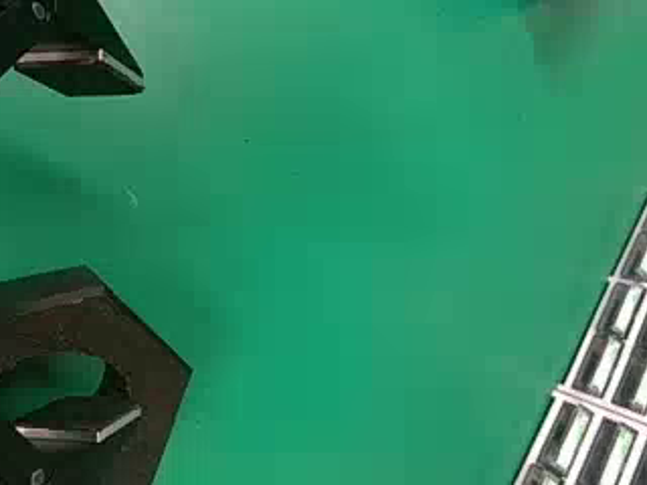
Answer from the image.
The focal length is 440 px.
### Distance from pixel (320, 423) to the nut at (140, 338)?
164 millimetres

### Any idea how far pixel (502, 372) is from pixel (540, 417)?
117 millimetres

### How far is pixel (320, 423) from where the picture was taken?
290 millimetres

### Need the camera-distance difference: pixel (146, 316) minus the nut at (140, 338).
50 millimetres

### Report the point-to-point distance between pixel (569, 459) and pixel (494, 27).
429 millimetres

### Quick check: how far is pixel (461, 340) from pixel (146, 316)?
264 millimetres

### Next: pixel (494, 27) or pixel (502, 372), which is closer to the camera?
pixel (494, 27)

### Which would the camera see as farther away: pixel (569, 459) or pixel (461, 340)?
pixel (569, 459)

